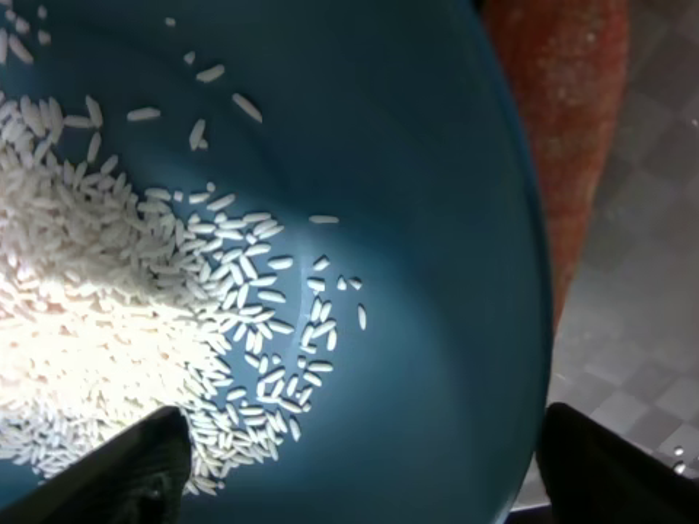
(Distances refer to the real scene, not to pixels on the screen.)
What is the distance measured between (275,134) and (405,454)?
8.0 cm

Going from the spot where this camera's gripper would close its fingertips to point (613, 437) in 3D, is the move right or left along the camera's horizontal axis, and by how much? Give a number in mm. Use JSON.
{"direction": "right", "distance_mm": 42}

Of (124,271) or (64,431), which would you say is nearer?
(124,271)

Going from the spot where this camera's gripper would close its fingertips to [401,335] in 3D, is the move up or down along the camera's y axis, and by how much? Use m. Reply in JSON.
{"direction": "up", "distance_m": 0.017}

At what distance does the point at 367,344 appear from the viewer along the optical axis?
0.11 metres

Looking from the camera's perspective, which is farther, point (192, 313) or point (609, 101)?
point (192, 313)

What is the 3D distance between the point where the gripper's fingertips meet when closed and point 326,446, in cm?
3.6

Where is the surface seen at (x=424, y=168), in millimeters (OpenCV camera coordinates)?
(14, -17, 87)

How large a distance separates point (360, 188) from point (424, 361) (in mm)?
41

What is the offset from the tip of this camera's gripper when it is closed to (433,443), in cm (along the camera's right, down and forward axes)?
(1.8, 0.8, 1.3)

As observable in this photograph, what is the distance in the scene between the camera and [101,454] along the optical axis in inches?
2.83

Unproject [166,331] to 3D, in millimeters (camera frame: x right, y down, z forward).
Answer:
(-45, 17, 118)

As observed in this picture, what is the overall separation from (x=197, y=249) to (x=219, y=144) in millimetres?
25

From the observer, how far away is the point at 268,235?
10.7cm

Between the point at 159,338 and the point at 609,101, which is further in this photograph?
the point at 159,338

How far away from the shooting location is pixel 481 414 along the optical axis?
0.323 ft

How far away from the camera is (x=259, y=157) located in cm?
9.9

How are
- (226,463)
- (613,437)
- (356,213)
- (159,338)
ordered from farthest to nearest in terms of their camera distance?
(226,463), (159,338), (356,213), (613,437)

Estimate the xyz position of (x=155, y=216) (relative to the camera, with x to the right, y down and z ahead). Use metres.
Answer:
(-0.044, -0.010, 0.107)

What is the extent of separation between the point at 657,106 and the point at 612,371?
0.225 feet

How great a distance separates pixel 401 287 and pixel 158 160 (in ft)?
0.19

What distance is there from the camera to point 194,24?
91mm

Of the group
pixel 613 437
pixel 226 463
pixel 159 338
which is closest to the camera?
pixel 613 437

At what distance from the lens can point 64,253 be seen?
10.8cm

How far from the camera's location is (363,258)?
103 millimetres

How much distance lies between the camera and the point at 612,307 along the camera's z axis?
0.12 m

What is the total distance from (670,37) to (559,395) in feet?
0.30
